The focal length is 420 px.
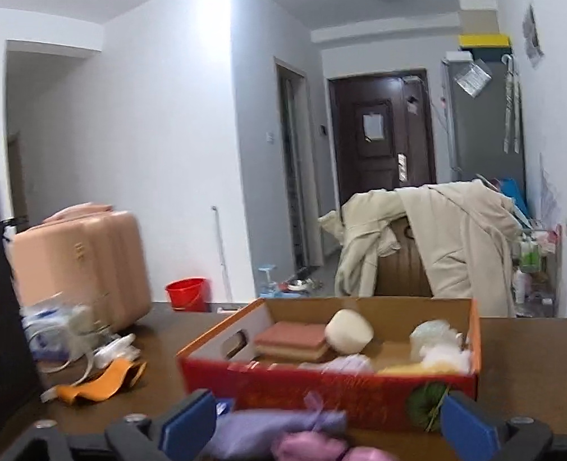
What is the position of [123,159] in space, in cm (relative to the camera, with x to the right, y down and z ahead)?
(-135.8, -63.5, 335.2)

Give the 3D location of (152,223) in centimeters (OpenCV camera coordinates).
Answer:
(-107.9, -8.1, 333.4)

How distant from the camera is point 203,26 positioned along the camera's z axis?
288.3cm

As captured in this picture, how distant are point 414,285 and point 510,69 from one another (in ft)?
7.387

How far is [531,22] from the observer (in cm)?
170.3

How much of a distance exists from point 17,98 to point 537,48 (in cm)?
480.6

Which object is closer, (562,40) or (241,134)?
(562,40)

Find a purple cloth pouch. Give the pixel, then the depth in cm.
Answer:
[273, 427], 31.1 cm

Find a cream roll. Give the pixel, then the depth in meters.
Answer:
[349, 331], 0.535 meters

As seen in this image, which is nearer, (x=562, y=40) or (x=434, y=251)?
(x=434, y=251)

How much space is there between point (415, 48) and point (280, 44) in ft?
5.300

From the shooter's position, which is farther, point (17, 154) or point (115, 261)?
point (17, 154)

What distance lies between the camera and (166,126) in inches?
123.21

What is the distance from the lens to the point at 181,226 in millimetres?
3225

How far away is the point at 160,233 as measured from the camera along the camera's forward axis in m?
3.316

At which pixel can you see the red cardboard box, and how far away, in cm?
(329, 391), 37.3 cm

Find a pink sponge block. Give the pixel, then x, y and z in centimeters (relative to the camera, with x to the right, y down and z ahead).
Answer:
(293, 337), at (1.2, 14.6, 55.9)

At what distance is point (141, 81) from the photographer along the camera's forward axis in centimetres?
317.0

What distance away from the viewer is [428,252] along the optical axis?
3.634ft

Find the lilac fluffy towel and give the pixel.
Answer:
(349,364)

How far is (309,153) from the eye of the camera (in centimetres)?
427.1

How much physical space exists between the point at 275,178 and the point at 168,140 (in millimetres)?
954
